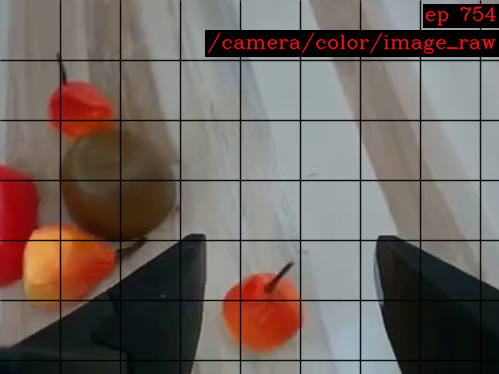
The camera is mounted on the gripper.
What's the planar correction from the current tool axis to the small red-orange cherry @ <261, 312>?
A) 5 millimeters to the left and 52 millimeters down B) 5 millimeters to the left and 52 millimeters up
A
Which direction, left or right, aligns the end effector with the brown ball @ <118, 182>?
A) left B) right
A
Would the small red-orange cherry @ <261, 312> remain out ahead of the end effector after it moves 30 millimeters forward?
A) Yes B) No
A
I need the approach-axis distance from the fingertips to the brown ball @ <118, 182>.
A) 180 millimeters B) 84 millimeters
B
